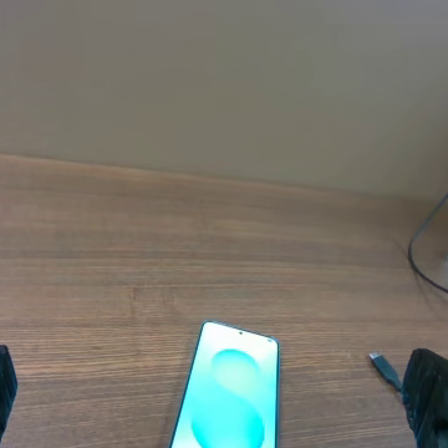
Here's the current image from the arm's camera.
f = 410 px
How should I move — left/right, up/down — so the gripper aims at the phone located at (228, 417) (centimetres)? A rough figure will do.

Right: 1 cm / down: 17 cm

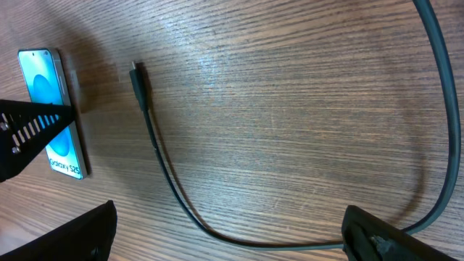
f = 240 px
How should I move — left/right, up/down — so the gripper aims at the phone (centimetres)? A rough figure will do.

Left: 20 cm / up: 4 cm

